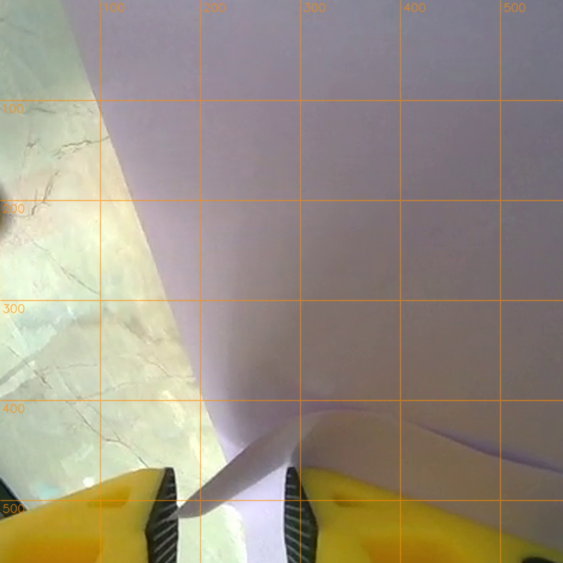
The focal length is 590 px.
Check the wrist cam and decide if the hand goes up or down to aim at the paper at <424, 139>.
Camera frame says up.
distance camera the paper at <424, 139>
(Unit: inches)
It's about 2 inches away.
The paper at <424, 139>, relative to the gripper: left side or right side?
The paper at <424, 139>? right.
